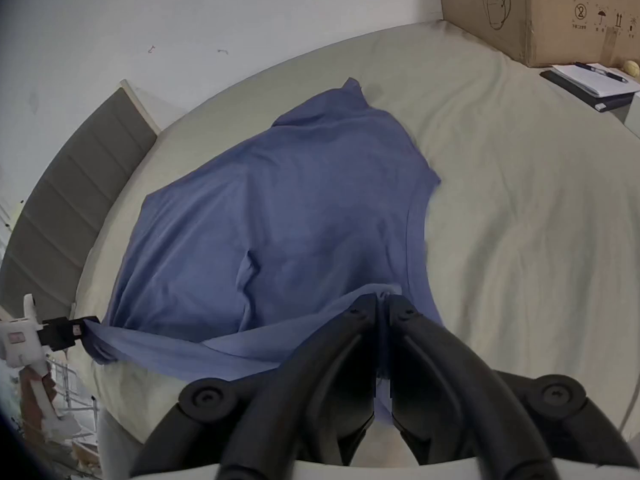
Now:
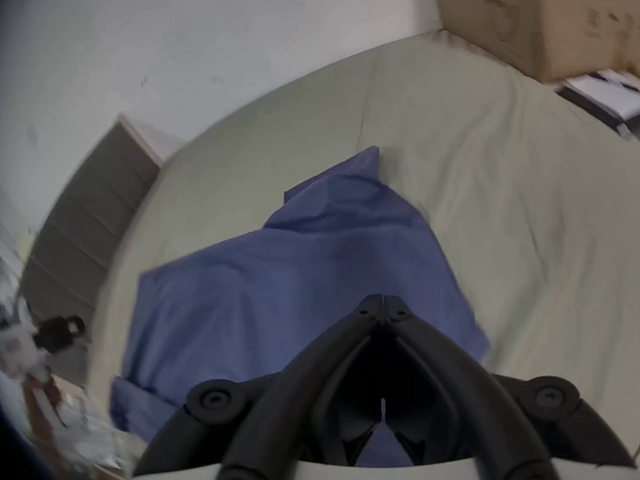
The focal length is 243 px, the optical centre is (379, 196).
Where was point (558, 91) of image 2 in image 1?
[541, 73]
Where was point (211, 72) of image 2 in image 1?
[218, 43]
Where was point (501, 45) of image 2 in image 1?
[493, 33]
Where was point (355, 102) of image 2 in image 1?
[352, 73]
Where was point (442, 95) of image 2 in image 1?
[432, 69]
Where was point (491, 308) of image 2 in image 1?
[460, 233]
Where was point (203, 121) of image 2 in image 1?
[205, 91]
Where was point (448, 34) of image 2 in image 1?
[447, 24]
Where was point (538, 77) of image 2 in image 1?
[525, 61]
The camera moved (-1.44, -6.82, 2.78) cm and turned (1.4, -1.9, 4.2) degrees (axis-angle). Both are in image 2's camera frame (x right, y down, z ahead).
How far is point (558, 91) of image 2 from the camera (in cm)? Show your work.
In image 1: (541, 73)
Lens distortion: too large to triangulate
Estimated depth ≈ 36.1 cm
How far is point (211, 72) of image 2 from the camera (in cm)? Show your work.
In image 1: (218, 43)
Lens distortion: too large to triangulate
Estimated depth ≈ 74.7 cm
